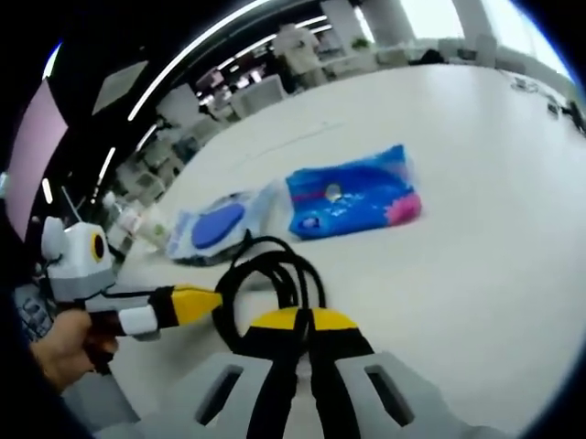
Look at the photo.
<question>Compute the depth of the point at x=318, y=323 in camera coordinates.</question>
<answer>9.0 cm</answer>
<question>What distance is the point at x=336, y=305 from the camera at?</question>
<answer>13.7 cm</answer>
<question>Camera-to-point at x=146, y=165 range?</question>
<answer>387.1 cm</answer>
